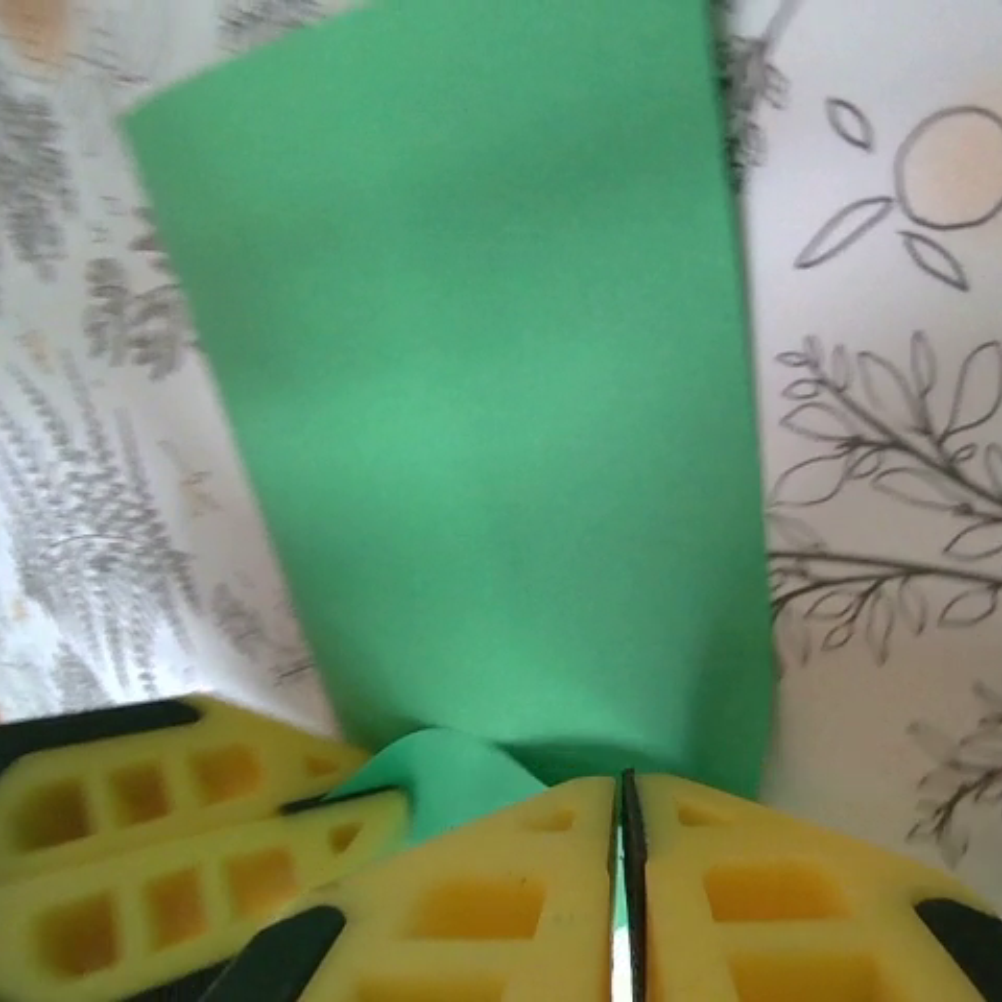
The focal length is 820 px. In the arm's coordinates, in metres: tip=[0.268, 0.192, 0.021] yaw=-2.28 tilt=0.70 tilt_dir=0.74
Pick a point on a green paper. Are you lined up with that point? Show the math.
Green paper: at (445, 220)
Spot straight below the gripper: (680, 763)
Offset right in the image ≈ -0.033 m
Offset up in the image ≈ 0.064 m
Image right, in the arm's axes = (cos(yaw), sin(yaw)) = (cos(-2.28), sin(-2.28)) = (-0.651, -0.759)
Image up, in the arm's axes = (-sin(yaw), cos(yaw)) = (0.759, -0.651)
Move = offset right × image right + offset up × image up = -0.033 × (-0.651, -0.759) + 0.064 × (0.759, -0.651) = (0.070, -0.017) m
Target = tip + move = (0.268, 0.192) + (0.070, -0.017) = (0.338, 0.175) m
Length of the move = √(0.070² + (-0.017)²) = 0.072 m
Lined up (within 0.02 m)? 0.072 ≥ 0.02, so no
